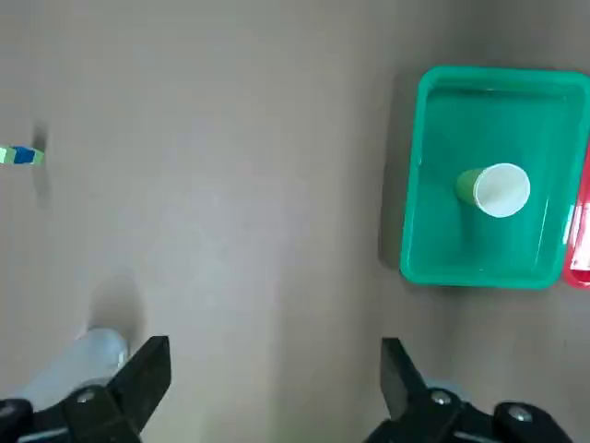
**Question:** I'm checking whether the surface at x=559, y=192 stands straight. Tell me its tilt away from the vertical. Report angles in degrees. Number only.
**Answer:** 19

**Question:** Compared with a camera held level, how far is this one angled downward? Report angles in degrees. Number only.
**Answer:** 80

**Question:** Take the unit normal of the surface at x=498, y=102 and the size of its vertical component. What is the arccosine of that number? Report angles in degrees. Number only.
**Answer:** 2

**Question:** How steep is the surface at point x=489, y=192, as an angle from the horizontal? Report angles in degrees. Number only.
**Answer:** 10

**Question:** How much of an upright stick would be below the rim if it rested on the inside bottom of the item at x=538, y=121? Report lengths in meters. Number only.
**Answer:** 0.03

